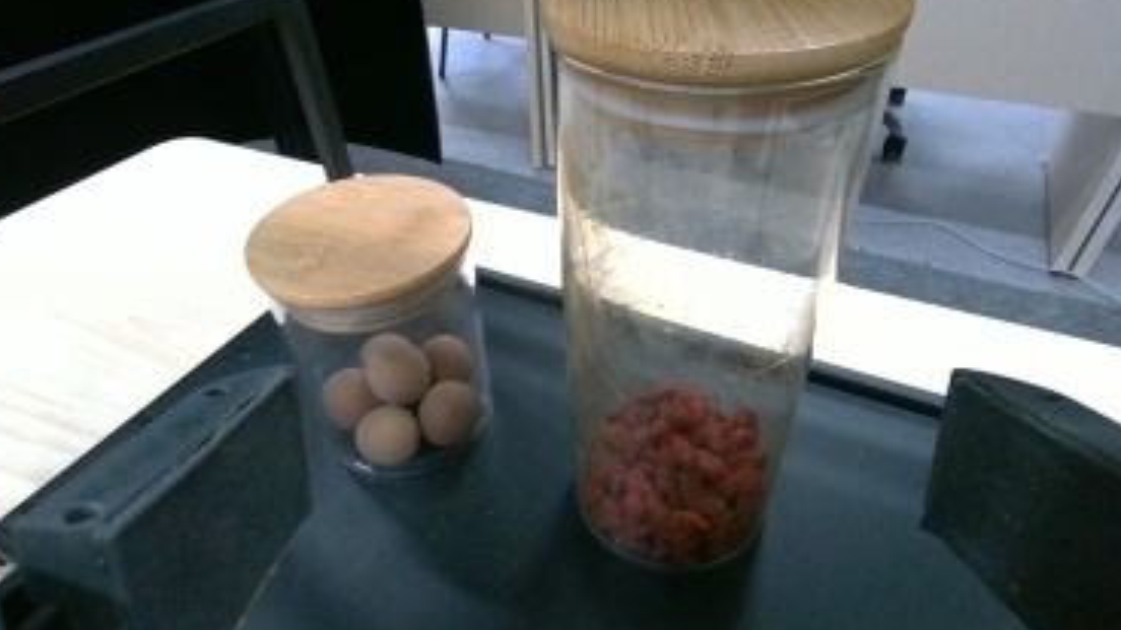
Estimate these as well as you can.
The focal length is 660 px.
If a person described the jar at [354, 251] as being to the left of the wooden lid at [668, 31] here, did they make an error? no
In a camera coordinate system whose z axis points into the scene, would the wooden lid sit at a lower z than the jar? yes
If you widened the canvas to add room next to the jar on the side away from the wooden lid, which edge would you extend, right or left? left
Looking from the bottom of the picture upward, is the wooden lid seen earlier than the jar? no
